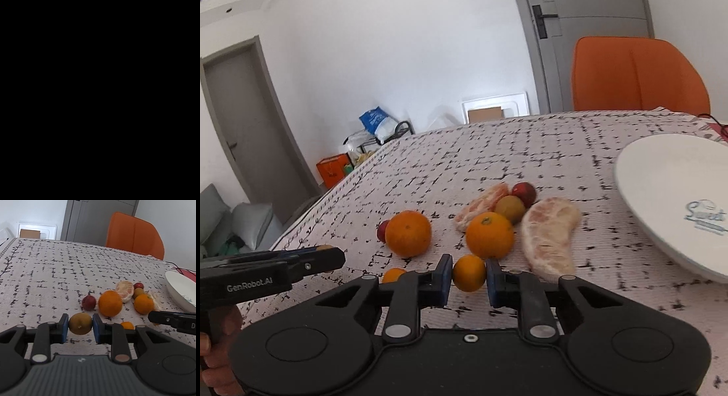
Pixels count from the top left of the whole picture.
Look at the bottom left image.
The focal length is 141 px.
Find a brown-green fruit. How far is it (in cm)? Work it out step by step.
Location: (80, 323)
Edges: (80, 312), (80, 335)
Size in the image = 335 - 312 = 23 px
Actual size ≈ 2.2 cm
Depth = focal length · actual size / size in the image = 141 · 2.2 / 23 = 13.5 cm
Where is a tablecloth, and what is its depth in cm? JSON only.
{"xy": [44, 274], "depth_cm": 28.0}
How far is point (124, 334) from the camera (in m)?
0.085
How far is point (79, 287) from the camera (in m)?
0.265
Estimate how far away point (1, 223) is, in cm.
139.8
